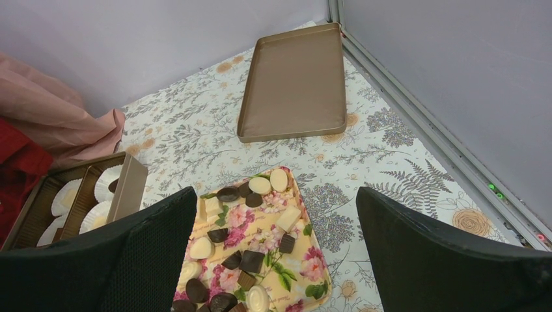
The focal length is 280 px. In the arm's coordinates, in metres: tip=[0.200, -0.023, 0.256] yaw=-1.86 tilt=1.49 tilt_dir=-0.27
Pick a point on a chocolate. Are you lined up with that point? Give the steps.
Chocolate: at (252, 258)
Going straight down, the gripper lands at: (330, 285)
Error right in the picture: about -0.099 m
Error up in the picture: about 0.038 m
Picture right, in the arm's axes = (cos(yaw), sin(yaw)) = (cos(-1.86), sin(-1.86)) = (-0.285, -0.958)
Picture up, in the arm's axes = (-sin(yaw), cos(yaw)) = (0.958, -0.285)
Move = error right * picture right + error up * picture up = -0.099 * (-0.285, -0.958) + 0.038 * (0.958, -0.285) = (0.065, 0.084) m
New position = tip + move = (0.200, -0.023) + (0.065, 0.084) = (0.265, 0.061) m
Length of the move = sqrt(0.065^2 + 0.084^2) = 0.106 m
Lined up (within 0.02 m)? 0.106 >= 0.02, so no
